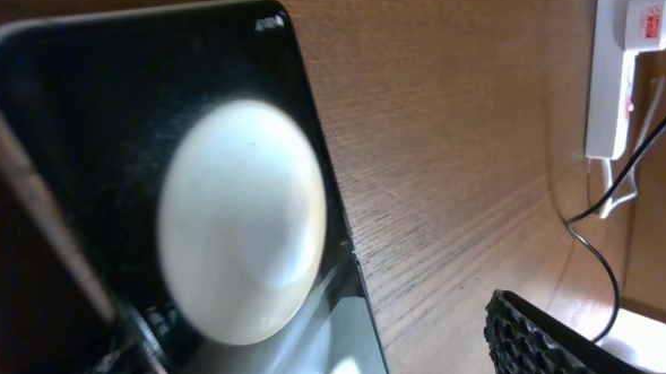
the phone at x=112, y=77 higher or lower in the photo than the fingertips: higher
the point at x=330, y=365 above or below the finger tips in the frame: below
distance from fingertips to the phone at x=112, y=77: 7.4 centimetres
